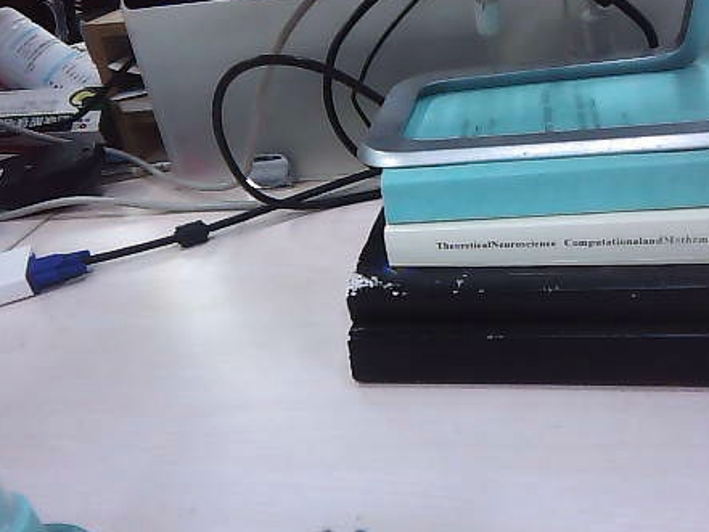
Input: What is the depth value of the spot at pixel (177, 192)?
Output: 65.3 centimetres.
Input: Measure how far the spot at pixel (367, 243) and the spot at pixel (664, 352) are from each other.
Output: 16.4 centimetres.
Input: how far away is the spot at pixel (367, 243) from the camera in this shot
Output: 40.1 centimetres.
Input: Find the depth of the spot at pixel (542, 291).
Output: 33.5 centimetres.
Input: the depth at the spot at pixel (671, 192)?
Output: 32.3 centimetres.
Input: Could you estimate how far the spot at pixel (664, 352) is from the camera?
Output: 32.2 centimetres.
